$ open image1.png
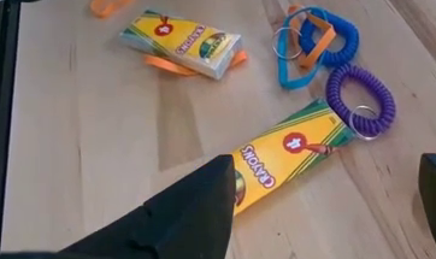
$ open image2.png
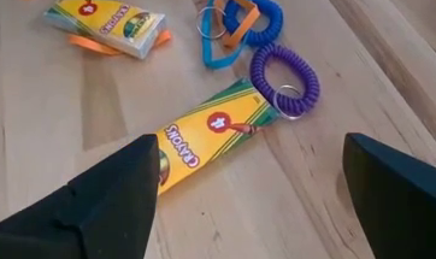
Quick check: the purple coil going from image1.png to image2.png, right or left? Left
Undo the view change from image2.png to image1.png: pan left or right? Right
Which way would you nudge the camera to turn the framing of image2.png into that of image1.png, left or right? Left
